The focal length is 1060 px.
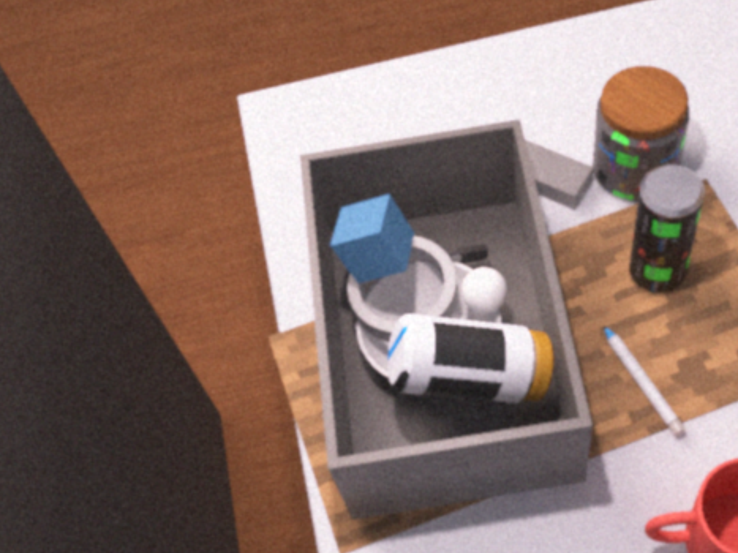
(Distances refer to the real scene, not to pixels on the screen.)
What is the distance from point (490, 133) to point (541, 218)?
10.5 cm

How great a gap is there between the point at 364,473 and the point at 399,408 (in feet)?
0.450

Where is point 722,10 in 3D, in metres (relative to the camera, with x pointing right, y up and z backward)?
(0.386, 0.291, -1.139)

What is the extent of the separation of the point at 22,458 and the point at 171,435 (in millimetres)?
539

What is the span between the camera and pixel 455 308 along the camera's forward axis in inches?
38.57

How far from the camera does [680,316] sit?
954mm

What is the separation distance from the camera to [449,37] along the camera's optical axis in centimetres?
218.6

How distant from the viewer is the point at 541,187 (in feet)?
3.385

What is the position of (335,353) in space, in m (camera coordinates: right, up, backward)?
(-0.028, -0.066, -0.913)

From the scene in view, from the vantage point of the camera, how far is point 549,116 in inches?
43.14

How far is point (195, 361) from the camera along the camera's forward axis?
1871 mm

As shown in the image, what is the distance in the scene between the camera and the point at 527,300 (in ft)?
3.218

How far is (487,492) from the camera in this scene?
0.880m

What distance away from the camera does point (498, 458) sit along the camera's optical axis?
0.820m

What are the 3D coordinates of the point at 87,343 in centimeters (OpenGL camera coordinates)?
(-29.6, -7.1, -114.4)
